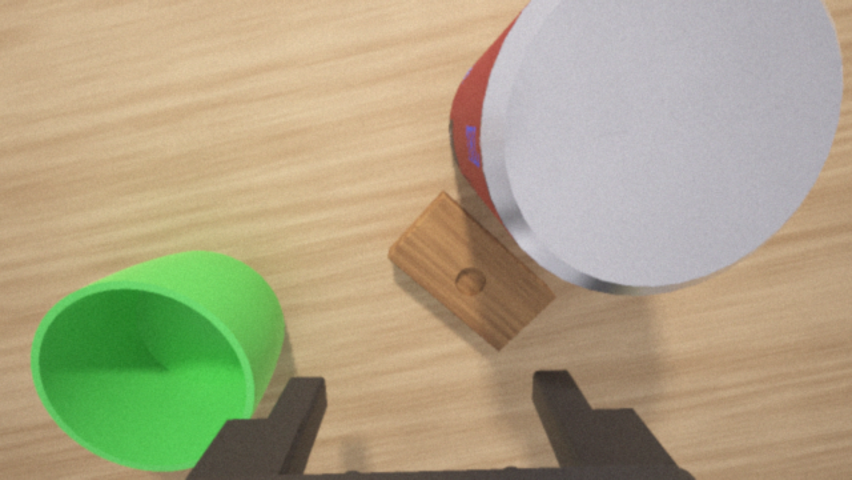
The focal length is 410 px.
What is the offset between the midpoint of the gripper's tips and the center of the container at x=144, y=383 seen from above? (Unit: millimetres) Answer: 112mm
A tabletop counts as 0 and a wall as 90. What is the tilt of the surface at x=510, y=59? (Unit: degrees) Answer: 45 degrees
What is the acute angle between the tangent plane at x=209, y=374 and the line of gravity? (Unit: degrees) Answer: 90 degrees
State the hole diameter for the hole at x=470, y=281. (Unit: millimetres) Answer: 14mm
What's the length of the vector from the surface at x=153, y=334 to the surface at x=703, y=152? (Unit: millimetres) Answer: 242mm
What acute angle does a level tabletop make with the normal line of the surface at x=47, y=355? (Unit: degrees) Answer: 0 degrees
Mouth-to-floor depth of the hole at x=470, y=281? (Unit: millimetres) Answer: 4mm
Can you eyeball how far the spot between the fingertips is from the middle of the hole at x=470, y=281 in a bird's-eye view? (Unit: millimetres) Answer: 33mm
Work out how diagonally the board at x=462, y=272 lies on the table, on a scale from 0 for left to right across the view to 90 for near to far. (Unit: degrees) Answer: 42 degrees
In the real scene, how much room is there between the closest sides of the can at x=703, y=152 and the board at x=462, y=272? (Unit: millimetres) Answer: 10mm
